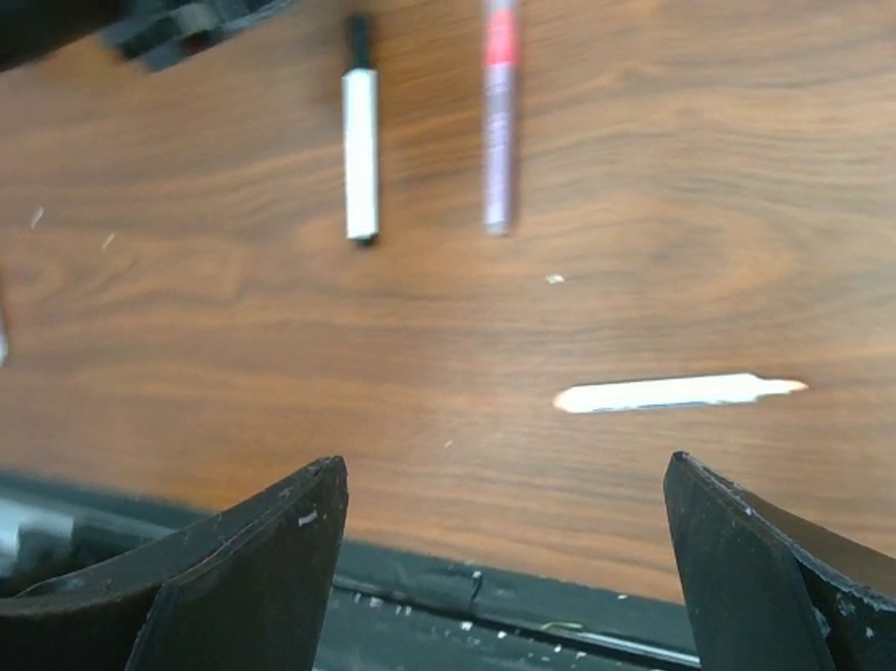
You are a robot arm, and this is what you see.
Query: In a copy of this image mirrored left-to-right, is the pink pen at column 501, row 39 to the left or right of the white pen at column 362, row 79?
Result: left
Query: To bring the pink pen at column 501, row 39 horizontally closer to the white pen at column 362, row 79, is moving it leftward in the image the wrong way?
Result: no
